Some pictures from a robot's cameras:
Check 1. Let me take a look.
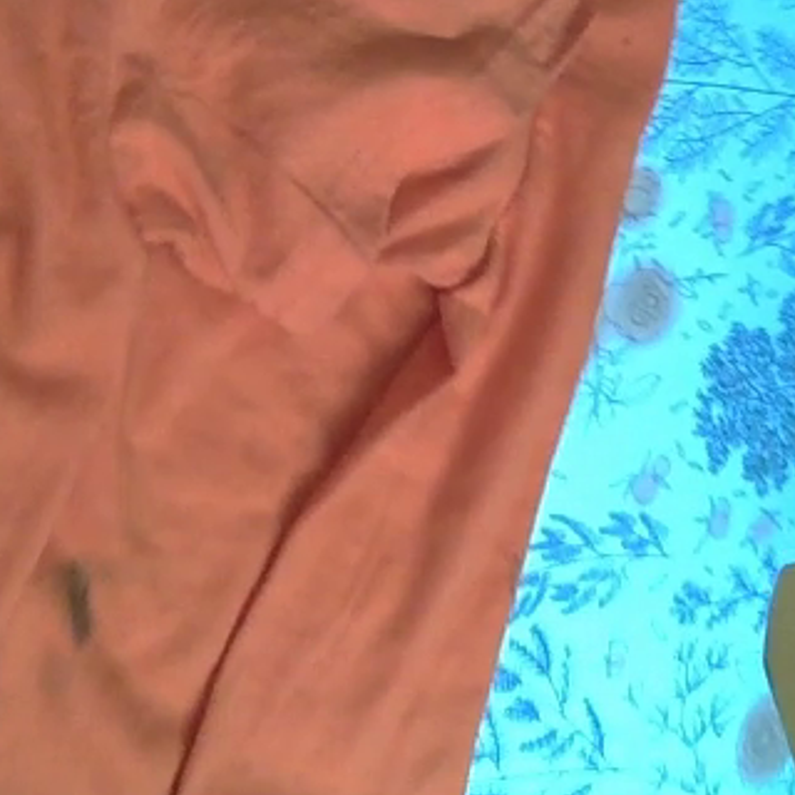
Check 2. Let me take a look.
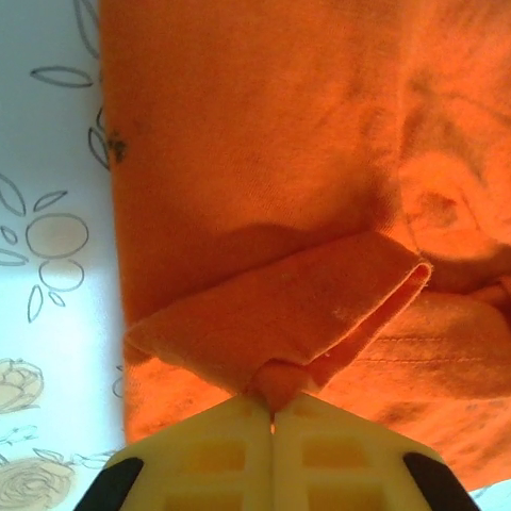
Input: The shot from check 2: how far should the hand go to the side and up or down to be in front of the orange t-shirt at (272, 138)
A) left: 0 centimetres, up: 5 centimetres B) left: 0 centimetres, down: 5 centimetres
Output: A)
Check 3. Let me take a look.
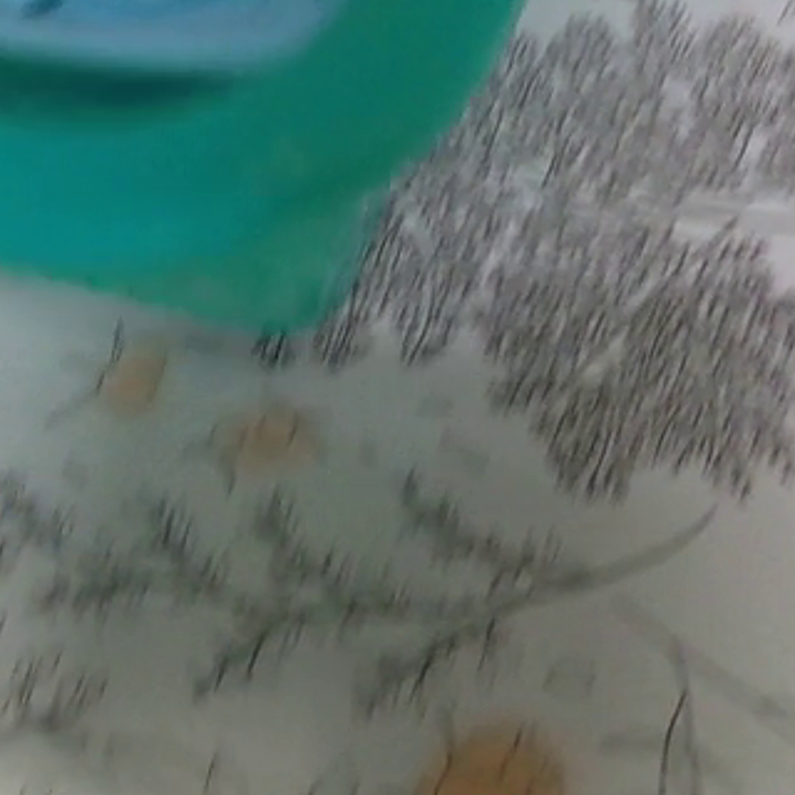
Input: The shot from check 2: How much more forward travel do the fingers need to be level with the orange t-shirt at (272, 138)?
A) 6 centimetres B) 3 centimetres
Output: B)
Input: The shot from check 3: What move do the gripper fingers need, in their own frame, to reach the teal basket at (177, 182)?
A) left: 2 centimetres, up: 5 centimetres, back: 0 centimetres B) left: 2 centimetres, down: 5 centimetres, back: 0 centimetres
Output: A)
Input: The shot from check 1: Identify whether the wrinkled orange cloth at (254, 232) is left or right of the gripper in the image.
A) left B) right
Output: A)
